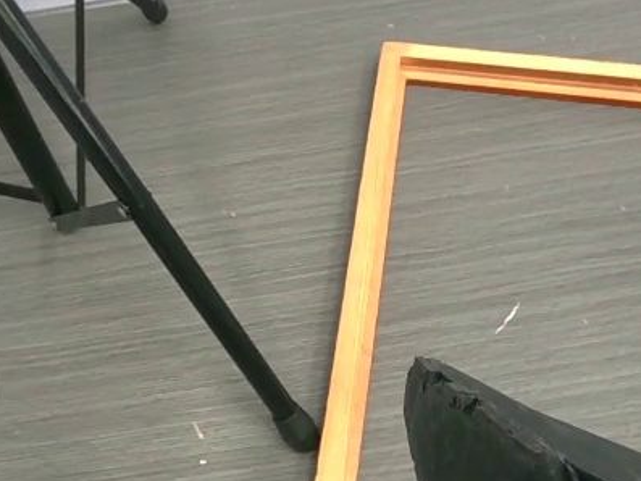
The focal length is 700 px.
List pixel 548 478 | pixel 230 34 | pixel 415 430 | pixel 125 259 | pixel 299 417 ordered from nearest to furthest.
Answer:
1. pixel 548 478
2. pixel 415 430
3. pixel 299 417
4. pixel 125 259
5. pixel 230 34

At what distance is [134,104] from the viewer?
19.75 inches

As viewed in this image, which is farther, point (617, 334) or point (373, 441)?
point (617, 334)

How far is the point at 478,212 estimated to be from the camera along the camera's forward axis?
0.46 meters

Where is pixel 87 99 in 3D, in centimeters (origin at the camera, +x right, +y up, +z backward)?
(-17.3, 10.5, -50.5)

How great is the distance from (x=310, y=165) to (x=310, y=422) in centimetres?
18.6

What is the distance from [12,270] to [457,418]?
0.37 m

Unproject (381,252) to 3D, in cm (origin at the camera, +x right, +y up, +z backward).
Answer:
(3.5, -0.8, -43.2)

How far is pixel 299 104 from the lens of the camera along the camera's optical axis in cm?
50.8

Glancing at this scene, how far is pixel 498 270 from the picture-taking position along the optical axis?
43.5 cm

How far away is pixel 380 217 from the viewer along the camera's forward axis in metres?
0.45

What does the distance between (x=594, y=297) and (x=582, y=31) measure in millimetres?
231

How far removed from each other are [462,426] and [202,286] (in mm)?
206

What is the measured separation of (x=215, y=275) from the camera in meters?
0.42

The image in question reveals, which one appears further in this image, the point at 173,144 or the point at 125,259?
the point at 173,144

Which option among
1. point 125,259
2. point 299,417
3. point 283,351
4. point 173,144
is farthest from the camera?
point 173,144

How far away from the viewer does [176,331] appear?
1.308ft

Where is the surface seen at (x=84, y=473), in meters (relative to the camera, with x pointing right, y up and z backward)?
(-0.124, -0.123, -0.348)

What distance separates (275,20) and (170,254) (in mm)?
316

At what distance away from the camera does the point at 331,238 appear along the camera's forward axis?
1.451 ft

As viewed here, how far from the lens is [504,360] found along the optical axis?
1.315 feet

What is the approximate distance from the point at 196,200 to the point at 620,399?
271 mm

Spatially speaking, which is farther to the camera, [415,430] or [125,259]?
[125,259]
